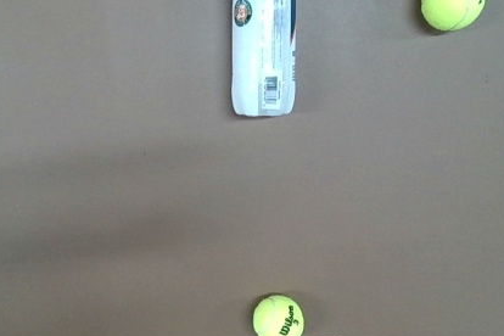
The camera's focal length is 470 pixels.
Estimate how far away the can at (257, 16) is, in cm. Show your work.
Actual size ≈ 6.9 cm
Edges: (233, 16), (295, 17)
Apparent size = sqrt((295 - 233)^2 + (17 - 16)^2) = 62 px
Distance = focal length * actual size / apparent size = 470 * 6.9 / 62 = 52.3 cm
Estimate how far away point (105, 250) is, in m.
0.65
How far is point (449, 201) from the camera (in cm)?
62.7
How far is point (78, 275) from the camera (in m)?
0.66
